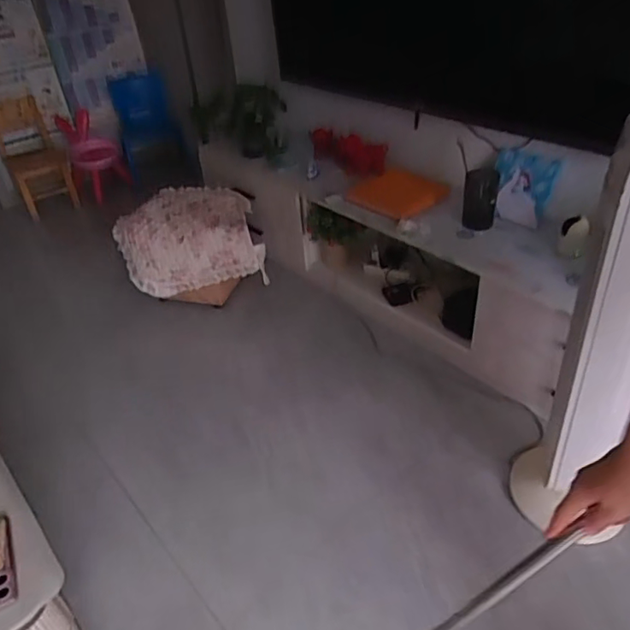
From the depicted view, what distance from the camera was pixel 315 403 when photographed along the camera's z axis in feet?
5.500

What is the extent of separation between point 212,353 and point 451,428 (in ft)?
2.656

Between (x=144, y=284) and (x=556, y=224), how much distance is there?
1.299 meters

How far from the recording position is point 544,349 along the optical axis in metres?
1.377

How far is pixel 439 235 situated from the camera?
1.555 meters

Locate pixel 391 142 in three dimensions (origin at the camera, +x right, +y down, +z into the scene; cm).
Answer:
(25.0, -56.0, 178.3)

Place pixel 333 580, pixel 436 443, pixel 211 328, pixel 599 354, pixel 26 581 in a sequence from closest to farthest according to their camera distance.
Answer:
1. pixel 26 581
2. pixel 599 354
3. pixel 333 580
4. pixel 436 443
5. pixel 211 328

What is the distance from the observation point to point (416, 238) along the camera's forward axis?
155.7 centimetres

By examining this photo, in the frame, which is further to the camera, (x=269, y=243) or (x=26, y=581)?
(x=269, y=243)

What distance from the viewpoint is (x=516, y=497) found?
1337mm

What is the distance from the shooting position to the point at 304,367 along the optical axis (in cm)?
174.6

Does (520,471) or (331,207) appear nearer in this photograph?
(520,471)

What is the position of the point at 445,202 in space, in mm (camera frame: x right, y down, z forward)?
(396, -342, 1660)

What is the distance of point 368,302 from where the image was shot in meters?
1.805

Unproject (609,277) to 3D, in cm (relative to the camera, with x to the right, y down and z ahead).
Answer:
(50.3, -6.4, 93.0)

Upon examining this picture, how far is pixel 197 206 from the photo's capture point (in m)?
1.883

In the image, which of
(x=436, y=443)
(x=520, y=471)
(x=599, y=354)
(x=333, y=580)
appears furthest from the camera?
(x=436, y=443)

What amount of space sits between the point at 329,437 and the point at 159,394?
0.539 m

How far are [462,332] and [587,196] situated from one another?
516 mm

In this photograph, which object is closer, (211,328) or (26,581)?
(26,581)

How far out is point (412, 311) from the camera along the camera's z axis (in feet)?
5.670

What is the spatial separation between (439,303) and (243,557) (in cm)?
94.1

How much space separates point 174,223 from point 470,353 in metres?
1.036
